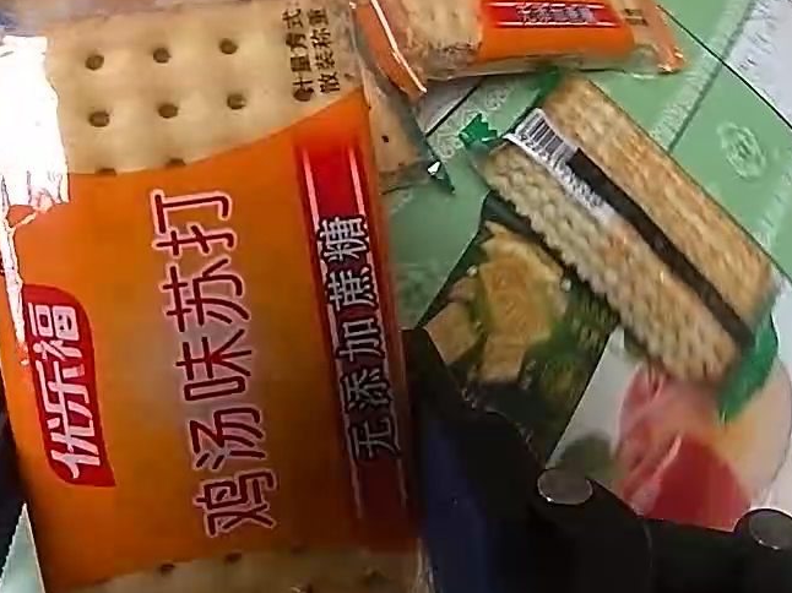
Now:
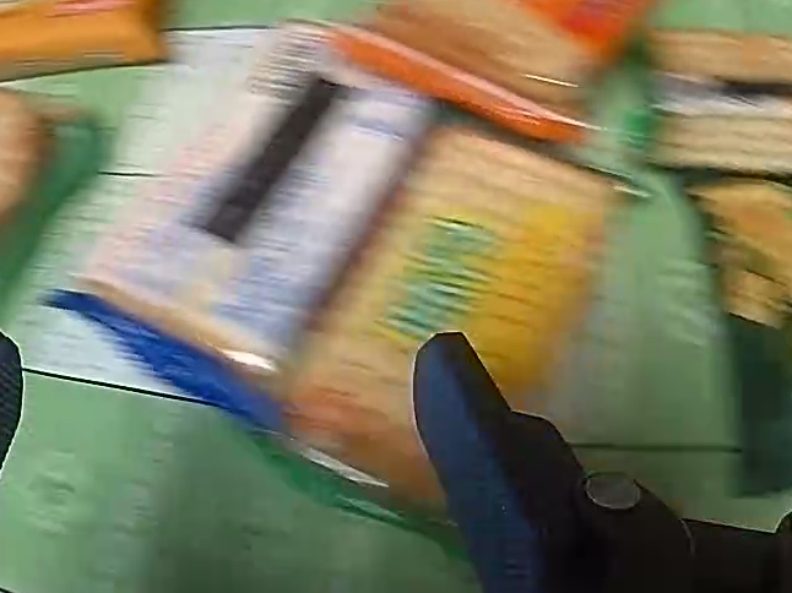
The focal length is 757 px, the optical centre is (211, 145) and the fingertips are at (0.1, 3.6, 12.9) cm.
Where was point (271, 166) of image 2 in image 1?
out of view
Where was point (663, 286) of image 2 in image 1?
[404, 269]
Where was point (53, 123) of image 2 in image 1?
out of view
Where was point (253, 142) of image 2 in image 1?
out of view
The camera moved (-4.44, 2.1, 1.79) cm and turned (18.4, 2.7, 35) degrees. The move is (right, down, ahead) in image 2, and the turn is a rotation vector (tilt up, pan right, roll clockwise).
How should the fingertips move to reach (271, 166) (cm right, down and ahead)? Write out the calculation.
Same point in image 1: out of view, so can't triangulate
Estimated depth: about 18.9 cm
Right of the camera = (x - centre x) * depth / focal length = (271 - 211) * 18.9 / 757 = 1.5 cm
Down from the camera = (y - centre y) * depth / focal length = (166 - 145) * 18.9 / 757 = 0.5 cm
Offset = (right, down, depth) - fingertips = (1.5, 0.5, 18.9) - (0.1, 3.6, 12.9) = (1.4, -3.1, 6.0) cm
If I closed now, would that point be between the fingertips? no
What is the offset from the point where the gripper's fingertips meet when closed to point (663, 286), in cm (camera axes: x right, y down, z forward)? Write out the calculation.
Same point in image 1: (404, 269)
Lens distortion: too large to triangulate
Estimated depth: about 15.8 cm
Right of the camera: about 11.0 cm
Down from the camera: about 3.4 cm
Offset = (right, down, depth) - fingertips = (11.0, 3.4, 15.8) - (0.1, 3.6, 12.9) = (10.9, -0.2, 2.9) cm
If I closed now, would that point be between the fingertips? no
